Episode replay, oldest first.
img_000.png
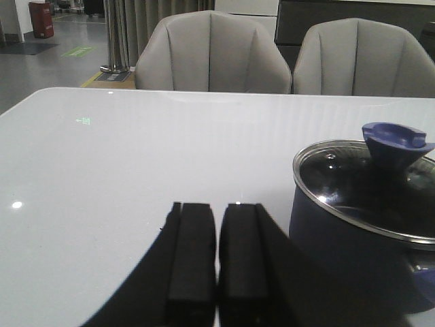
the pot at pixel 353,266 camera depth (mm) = 277
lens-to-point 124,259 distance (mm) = 334
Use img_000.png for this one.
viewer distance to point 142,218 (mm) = 391
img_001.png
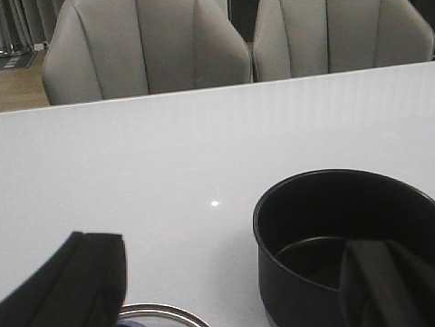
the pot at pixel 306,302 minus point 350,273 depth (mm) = 238
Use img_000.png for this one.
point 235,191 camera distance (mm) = 452
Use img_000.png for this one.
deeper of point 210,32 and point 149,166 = point 210,32
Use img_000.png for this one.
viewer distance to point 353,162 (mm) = 388
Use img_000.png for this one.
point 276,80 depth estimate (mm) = 1045
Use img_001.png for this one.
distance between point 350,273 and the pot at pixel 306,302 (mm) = 254
